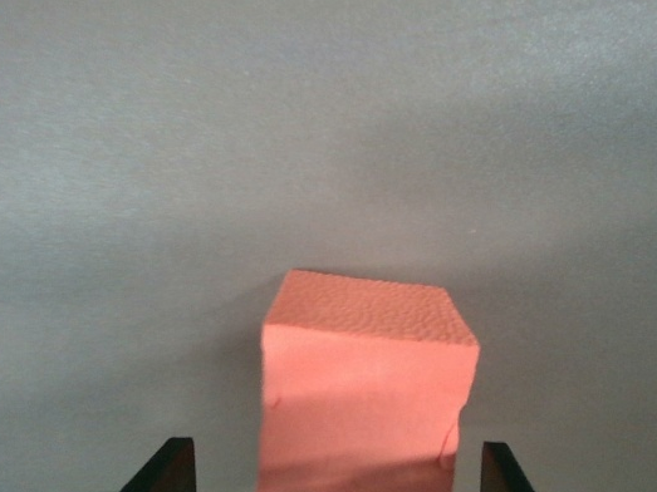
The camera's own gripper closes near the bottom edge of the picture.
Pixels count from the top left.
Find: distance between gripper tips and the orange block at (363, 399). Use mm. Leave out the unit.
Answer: 49
